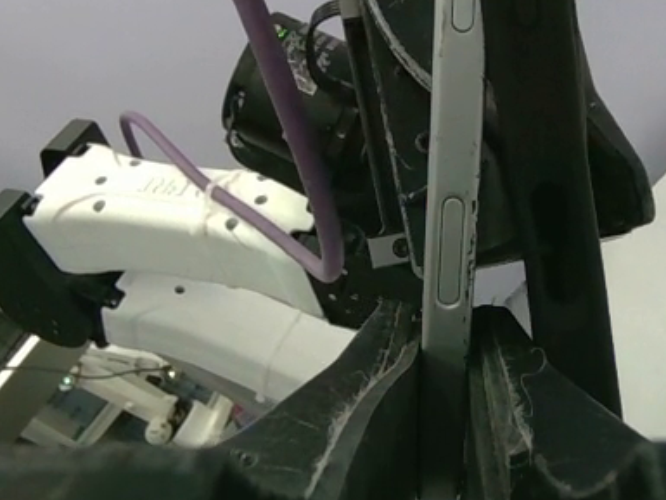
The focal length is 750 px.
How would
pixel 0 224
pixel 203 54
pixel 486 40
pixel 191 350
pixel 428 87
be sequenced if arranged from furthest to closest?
1. pixel 203 54
2. pixel 191 350
3. pixel 0 224
4. pixel 428 87
5. pixel 486 40

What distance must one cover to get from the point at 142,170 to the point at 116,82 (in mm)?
338

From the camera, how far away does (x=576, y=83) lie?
4.16 inches

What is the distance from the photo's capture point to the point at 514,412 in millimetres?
87

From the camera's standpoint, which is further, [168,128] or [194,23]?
[168,128]

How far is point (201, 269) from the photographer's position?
42.9 cm

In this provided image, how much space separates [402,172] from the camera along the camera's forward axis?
8.65 inches

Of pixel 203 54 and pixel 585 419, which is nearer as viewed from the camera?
pixel 585 419

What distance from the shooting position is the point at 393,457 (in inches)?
3.70

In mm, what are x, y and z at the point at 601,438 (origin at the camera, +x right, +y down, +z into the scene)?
(28, 20, 77)

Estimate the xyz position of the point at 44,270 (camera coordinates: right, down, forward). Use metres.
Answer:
(-0.165, 0.012, 0.471)

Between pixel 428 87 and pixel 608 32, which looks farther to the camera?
pixel 608 32

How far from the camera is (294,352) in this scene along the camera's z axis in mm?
502

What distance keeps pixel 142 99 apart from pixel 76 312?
1.040 feet

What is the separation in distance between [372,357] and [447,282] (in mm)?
16

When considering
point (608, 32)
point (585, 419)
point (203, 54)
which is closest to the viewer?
point (585, 419)

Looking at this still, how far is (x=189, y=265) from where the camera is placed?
16.99 inches

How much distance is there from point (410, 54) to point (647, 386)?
405mm

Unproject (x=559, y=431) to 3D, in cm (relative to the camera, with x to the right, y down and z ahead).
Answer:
(2.5, 2.0, 8.0)

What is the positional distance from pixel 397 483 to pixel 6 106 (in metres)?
0.77

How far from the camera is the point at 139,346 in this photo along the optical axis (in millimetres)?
527

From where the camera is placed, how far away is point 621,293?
62.2cm

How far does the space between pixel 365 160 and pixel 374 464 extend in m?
0.24
